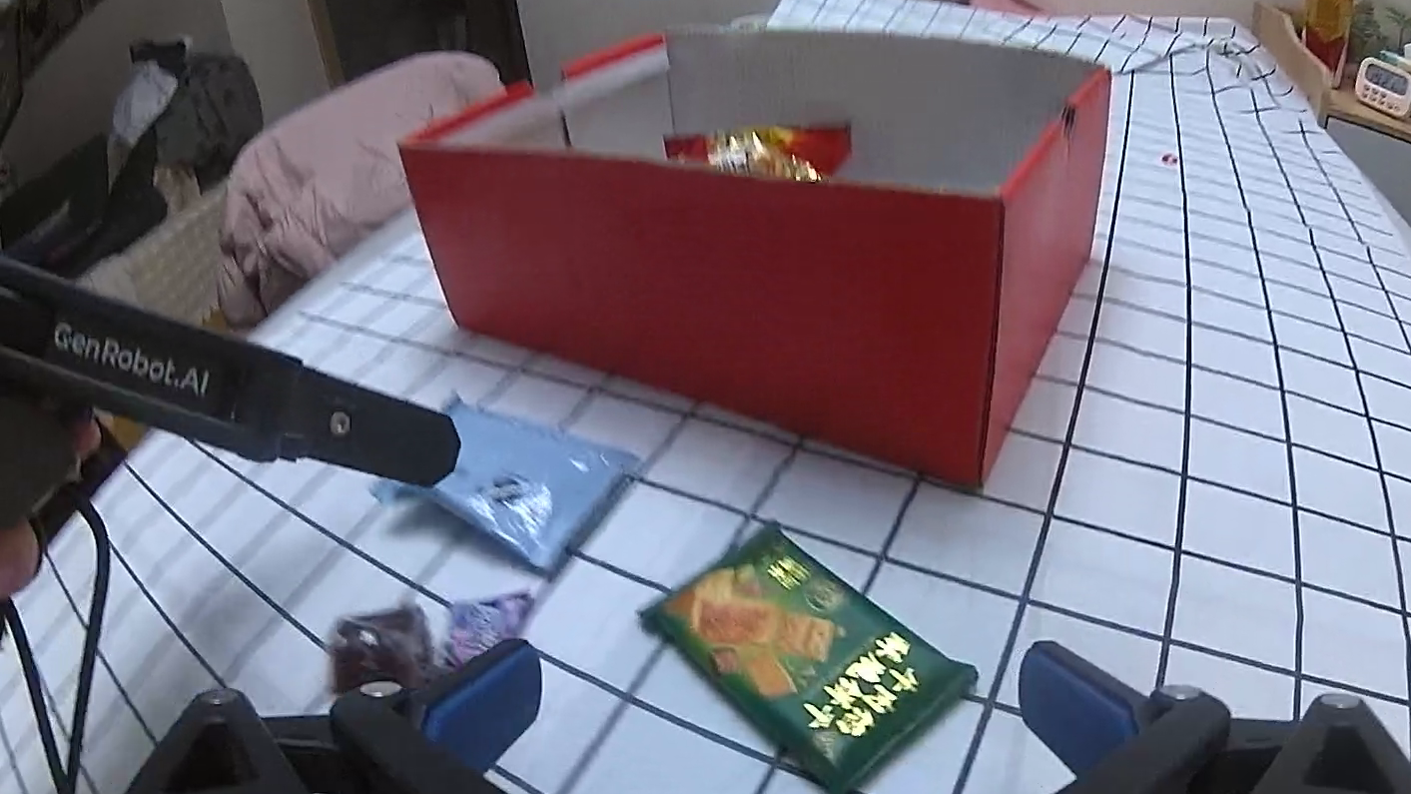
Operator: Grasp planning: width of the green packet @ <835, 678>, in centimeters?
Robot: 4.7
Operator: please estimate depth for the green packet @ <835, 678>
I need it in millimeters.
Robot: 191
